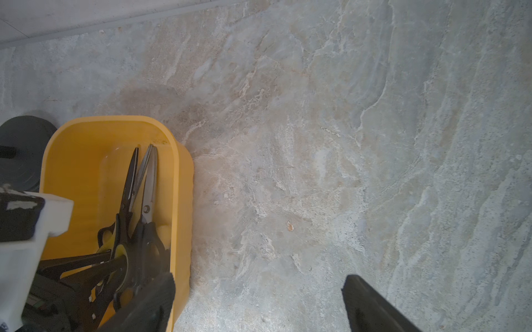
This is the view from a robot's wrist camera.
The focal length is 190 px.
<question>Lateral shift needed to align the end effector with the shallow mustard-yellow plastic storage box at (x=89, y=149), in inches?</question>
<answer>Something like 9.0 inches left.</answer>
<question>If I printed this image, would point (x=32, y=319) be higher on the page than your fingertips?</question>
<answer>No.</answer>
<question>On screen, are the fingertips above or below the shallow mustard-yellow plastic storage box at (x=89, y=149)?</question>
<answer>In the photo, the fingertips are below the shallow mustard-yellow plastic storage box at (x=89, y=149).</answer>
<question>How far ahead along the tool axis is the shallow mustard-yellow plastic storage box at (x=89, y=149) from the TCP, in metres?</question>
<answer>Roughly 0.175 metres.</answer>
